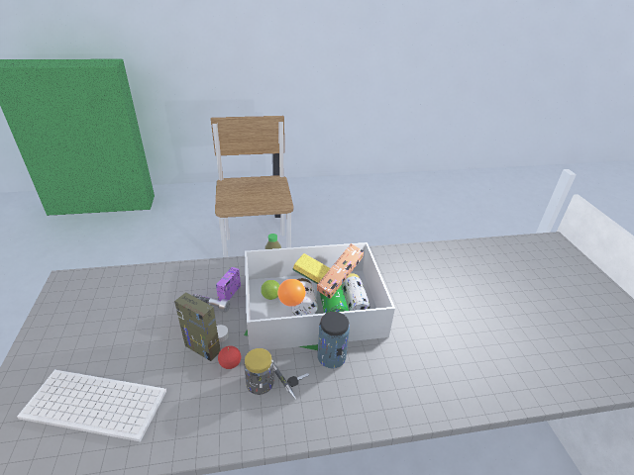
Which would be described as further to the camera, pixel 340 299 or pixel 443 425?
pixel 340 299

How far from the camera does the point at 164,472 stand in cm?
86.7

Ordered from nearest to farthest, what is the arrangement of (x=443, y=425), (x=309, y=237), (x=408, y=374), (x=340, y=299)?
(x=443, y=425) < (x=408, y=374) < (x=340, y=299) < (x=309, y=237)

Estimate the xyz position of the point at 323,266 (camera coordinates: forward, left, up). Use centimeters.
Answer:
(126.8, -2.0, -9.1)

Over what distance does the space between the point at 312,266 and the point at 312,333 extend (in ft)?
0.718

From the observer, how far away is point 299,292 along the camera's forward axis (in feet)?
3.725

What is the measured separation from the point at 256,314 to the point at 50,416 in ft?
1.810

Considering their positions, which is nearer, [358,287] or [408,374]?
[408,374]

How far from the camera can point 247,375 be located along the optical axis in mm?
987

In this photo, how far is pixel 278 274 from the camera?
1.367m

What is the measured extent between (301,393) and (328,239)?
1.864 m

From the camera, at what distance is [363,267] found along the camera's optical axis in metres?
1.407

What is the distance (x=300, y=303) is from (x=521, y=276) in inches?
31.44

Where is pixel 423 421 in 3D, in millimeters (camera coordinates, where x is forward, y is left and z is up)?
(980, -255, -441)

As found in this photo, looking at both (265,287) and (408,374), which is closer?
(408,374)

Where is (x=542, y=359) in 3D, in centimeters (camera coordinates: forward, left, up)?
(113.9, -62.8, -34.1)

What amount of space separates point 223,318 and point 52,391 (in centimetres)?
45.0

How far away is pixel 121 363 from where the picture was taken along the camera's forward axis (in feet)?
3.549

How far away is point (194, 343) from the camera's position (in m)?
1.094

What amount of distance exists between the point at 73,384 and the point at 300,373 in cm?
56.1

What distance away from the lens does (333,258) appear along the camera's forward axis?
4.474 ft

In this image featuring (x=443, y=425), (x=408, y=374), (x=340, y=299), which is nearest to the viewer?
(x=443, y=425)

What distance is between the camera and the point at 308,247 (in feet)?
4.331
